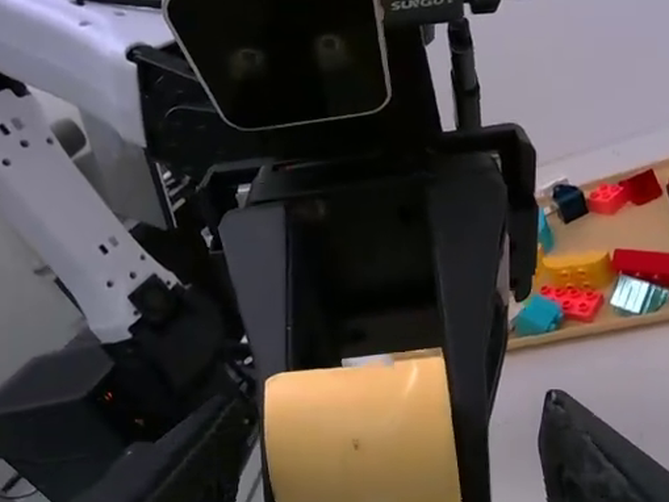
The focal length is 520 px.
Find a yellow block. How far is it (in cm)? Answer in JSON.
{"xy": [359, 439], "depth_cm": 8.5}
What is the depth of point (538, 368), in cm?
45.0
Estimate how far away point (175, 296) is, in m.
0.435
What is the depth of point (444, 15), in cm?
11.2
